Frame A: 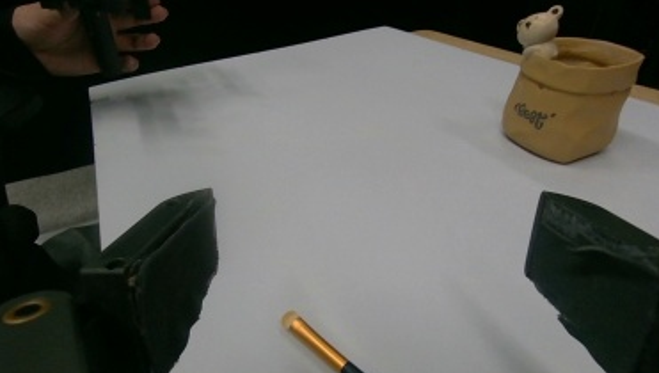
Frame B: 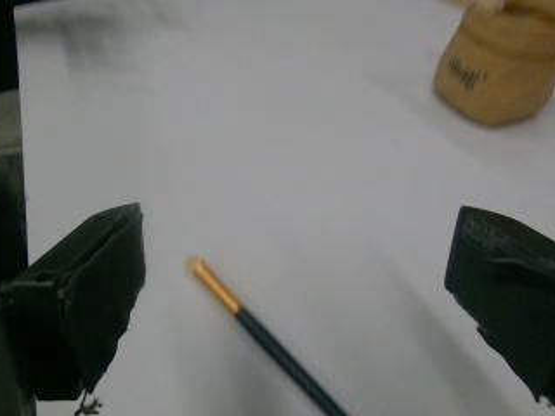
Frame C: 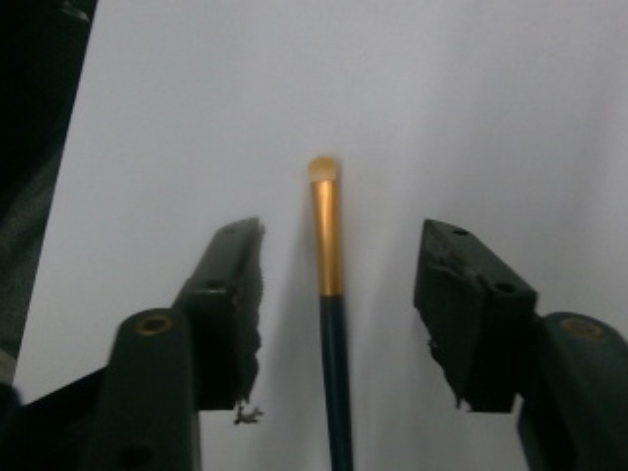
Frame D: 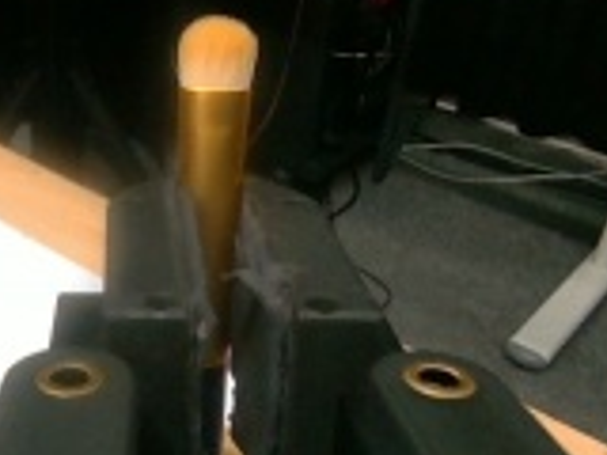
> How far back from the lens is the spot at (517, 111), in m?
Approximately 2.284 metres.
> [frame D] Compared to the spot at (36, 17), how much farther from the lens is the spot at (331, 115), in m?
0.396 metres, approximately.
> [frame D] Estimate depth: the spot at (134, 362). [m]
Approximately 0.076 metres.
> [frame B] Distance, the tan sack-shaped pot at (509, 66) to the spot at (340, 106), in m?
approx 0.120 metres
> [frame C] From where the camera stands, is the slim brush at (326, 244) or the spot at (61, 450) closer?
That would be the spot at (61, 450).
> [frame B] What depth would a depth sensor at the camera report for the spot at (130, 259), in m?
Somewhere near 0.083 metres.
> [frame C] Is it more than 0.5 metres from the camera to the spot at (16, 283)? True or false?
False.
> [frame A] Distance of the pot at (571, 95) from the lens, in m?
Estimated at 0.274 metres.
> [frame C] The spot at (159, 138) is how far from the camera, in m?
The depth is 0.141 metres.
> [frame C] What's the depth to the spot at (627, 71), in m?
I'd say 0.140 metres.
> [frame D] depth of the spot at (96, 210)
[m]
Roughly 0.611 metres from the viewpoint.
